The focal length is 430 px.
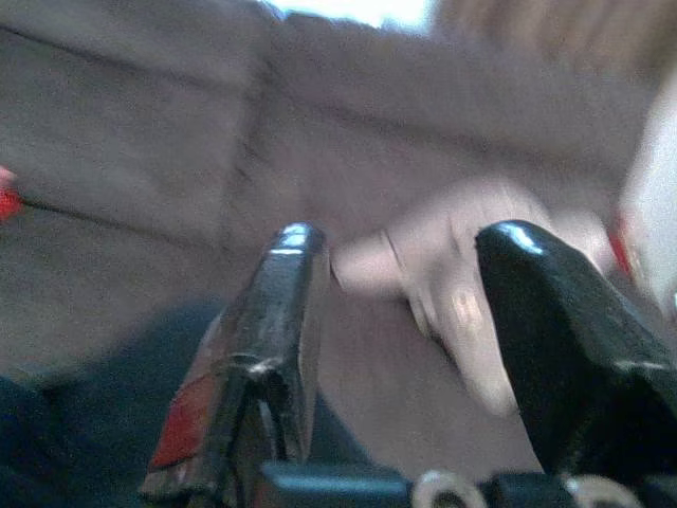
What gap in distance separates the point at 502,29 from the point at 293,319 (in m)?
1.180

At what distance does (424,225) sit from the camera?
2.695 ft

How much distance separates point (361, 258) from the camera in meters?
0.876

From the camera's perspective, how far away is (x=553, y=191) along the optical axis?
944 mm

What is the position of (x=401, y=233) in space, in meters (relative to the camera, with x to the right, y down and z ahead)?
(0.125, -0.034, 0.852)

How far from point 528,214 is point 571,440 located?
2.678ft

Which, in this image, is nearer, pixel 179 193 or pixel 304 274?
pixel 304 274

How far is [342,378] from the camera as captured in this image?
677 millimetres

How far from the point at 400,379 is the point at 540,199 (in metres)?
0.525

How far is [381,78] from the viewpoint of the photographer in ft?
2.822

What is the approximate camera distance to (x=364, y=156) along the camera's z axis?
885 millimetres

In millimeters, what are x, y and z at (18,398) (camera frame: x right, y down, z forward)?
(-181, 84, 242)

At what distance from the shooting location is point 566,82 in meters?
0.887

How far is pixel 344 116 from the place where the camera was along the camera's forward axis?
88.2cm

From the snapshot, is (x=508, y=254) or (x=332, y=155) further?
(x=332, y=155)

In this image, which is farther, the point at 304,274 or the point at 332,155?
the point at 332,155

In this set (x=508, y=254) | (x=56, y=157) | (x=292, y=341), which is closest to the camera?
(x=292, y=341)

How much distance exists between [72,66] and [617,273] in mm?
1192

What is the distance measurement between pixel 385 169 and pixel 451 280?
0.899 ft

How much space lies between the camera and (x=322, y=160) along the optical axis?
0.882 metres

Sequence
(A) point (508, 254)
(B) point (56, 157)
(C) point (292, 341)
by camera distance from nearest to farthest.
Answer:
(C) point (292, 341) < (A) point (508, 254) < (B) point (56, 157)

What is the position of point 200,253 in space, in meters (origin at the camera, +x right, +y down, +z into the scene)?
(-0.294, 0.006, 0.911)

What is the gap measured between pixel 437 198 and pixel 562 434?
2.806 feet
